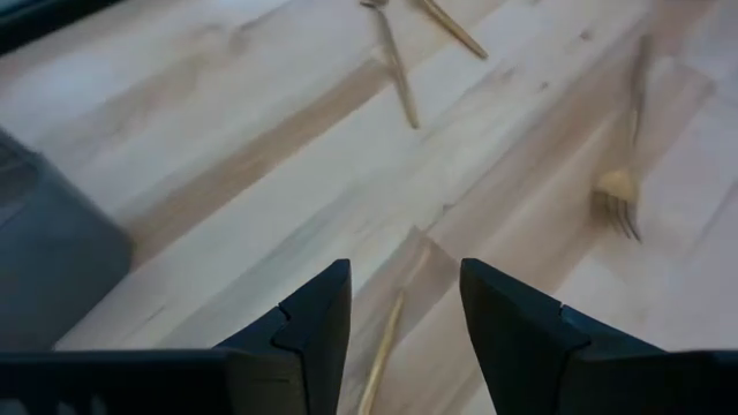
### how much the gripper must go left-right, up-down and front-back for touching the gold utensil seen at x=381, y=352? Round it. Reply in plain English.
1 cm left, 8 cm down and 6 cm forward, gripper frame.

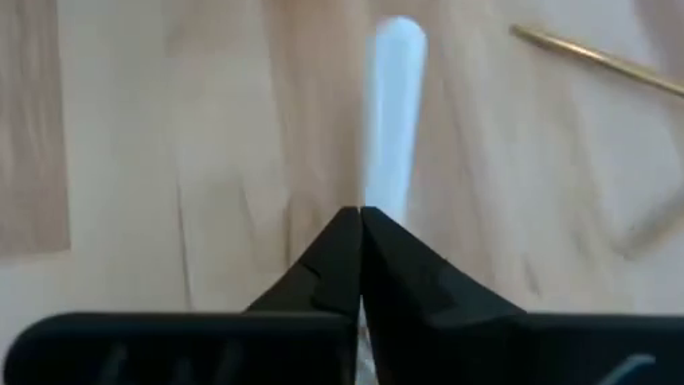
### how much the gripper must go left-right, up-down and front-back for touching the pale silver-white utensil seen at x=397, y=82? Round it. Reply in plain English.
2 cm right, 2 cm up and 10 cm forward, gripper frame.

